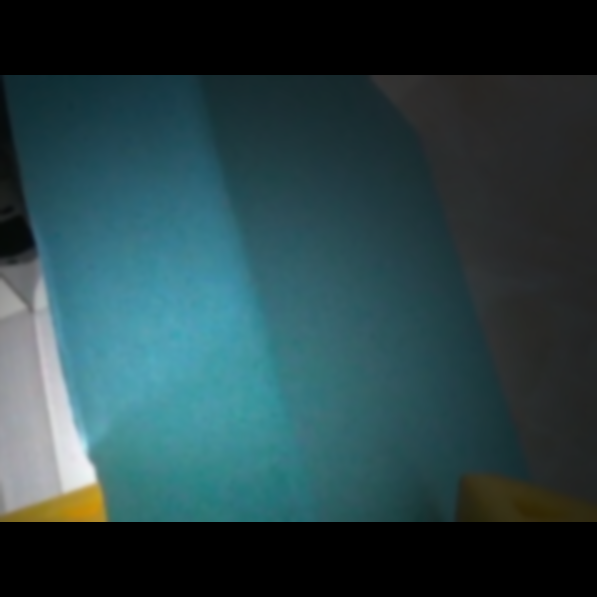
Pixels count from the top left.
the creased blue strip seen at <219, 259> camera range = 0.069 m
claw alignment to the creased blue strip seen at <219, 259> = 0.009 m left and 0.041 m up
